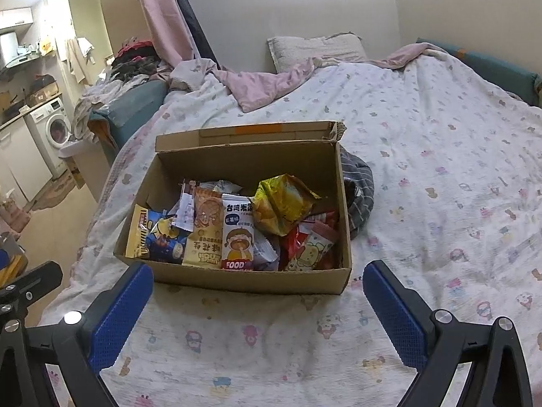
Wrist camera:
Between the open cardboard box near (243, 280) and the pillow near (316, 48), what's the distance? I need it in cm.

156.2cm.

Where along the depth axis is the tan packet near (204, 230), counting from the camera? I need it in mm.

309mm.

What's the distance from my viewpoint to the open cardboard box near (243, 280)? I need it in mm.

267mm.

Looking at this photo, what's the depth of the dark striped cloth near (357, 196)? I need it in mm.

346mm.

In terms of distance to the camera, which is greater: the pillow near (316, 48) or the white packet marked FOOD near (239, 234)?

The pillow.

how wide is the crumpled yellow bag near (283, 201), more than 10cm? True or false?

False.

